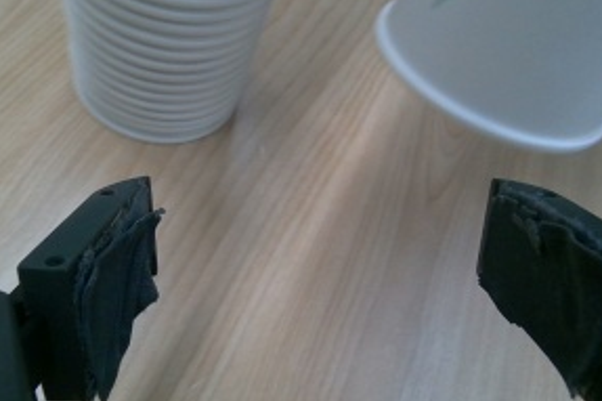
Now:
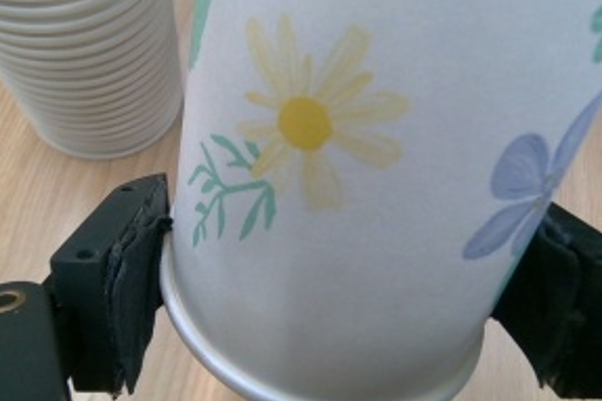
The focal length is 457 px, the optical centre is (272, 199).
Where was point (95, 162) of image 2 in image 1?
[128, 140]
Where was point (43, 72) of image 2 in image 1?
[126, 15]
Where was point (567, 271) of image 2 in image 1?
on the gripper
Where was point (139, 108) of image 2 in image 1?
[200, 94]
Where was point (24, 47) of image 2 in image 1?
out of view
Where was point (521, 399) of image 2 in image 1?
out of view
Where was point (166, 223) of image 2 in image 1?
on the gripper
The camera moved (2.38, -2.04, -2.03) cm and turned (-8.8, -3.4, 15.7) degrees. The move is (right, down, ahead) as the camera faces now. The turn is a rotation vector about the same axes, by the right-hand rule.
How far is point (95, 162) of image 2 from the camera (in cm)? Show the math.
Same point in image 1: (128, 140)
Lens distortion: small
Without the rotation = (128, 140) rotated by (8.8, 3.4, -15.7) degrees = (134, 108)
Shift in y = 108 - 162 = -54 px
Pixels from centre = 108 - 199 = -91 px
Depth = (focal length · move down - pixels from centre · move ahead) / shift = (457 · (-2.04) - (-91) · (-2.03)) / (-54) = (-932.28 - 184.73) / (-54) = -1117.01 / (-54) = 20.7 cm
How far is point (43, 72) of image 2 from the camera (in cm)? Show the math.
Same point in image 1: (126, 15)
Lens distortion: small
Without the rotation = (126, 15) rotated by (8.8, 3.4, -15.7) degrees = (90, -20)
Shift in y = -20 - 72 = -92 px
Pixels from centre = -20 - 199 = -219 px
Depth = (focal length · move down - pixels from centre · move ahead) / shift = (457 · (-2.04) - (-219) · (-2.03)) / (-92) = (-932.28 - 444.57) / (-92) = -1376.85 / (-92) = 15.0 cm
